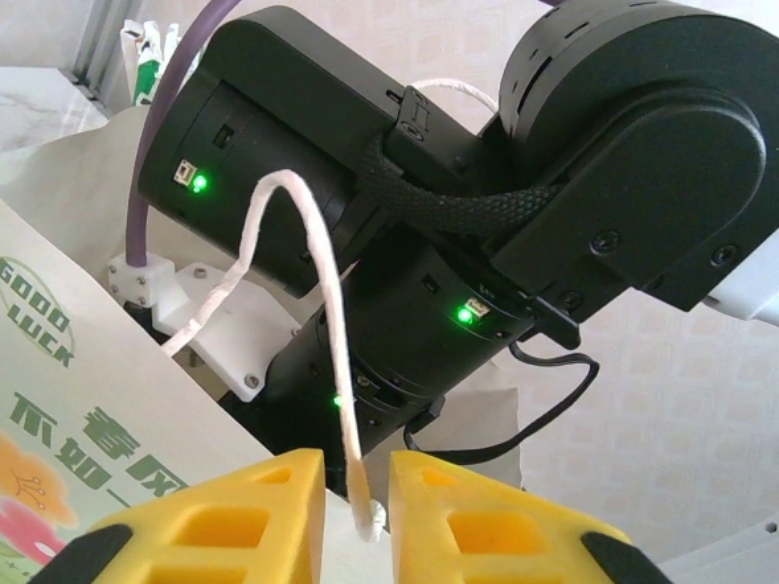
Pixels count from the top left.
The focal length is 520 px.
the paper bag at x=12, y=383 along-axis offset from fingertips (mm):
62
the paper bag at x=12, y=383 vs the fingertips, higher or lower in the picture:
higher
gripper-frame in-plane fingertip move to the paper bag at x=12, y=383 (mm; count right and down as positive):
[-111, 27]
